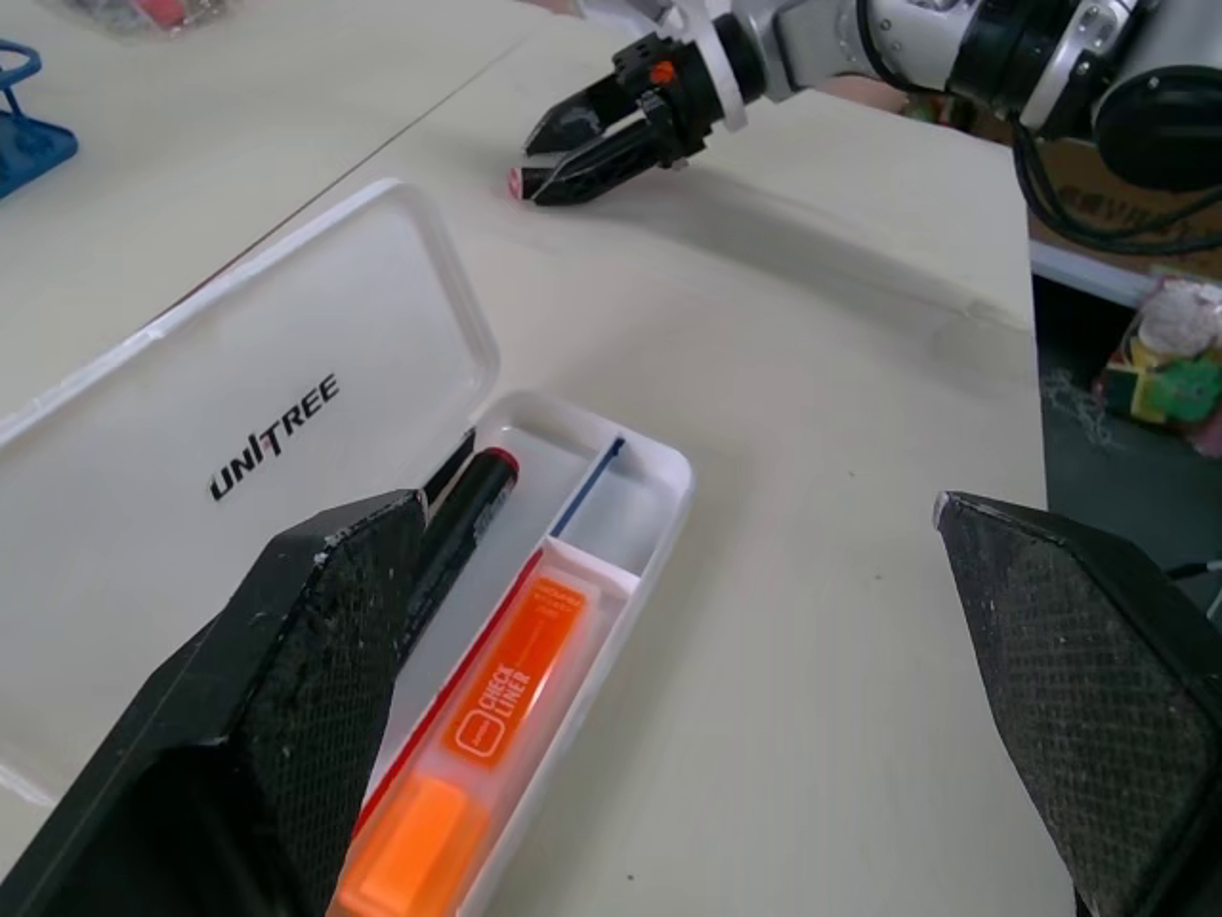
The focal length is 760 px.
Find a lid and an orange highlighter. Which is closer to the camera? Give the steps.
Lid: pixel (312, 383), depth ≈ 23.1 cm
Orange highlighter: pixel (417, 854), depth ≈ 18.7 cm
Compare the depths: 18.7 < 23.1
Answer: orange highlighter
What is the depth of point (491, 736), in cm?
21.1
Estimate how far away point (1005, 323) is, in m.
0.42
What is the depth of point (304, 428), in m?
0.23
